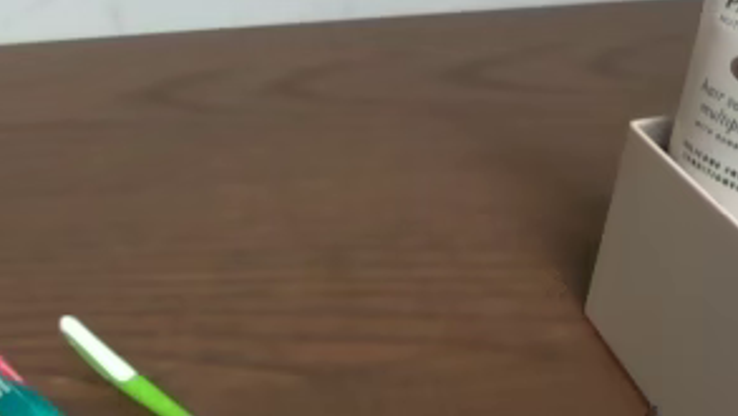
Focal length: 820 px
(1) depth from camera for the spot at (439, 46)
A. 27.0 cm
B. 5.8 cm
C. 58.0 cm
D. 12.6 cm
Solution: C.
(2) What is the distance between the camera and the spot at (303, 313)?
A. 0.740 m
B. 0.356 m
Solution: B.
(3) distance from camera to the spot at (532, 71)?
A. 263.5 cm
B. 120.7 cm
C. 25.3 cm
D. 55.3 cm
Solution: D.
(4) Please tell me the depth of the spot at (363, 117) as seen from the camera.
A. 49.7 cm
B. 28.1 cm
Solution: A.
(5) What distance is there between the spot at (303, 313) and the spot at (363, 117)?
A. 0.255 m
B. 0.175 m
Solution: B.
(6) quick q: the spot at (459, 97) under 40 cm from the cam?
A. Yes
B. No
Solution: B.
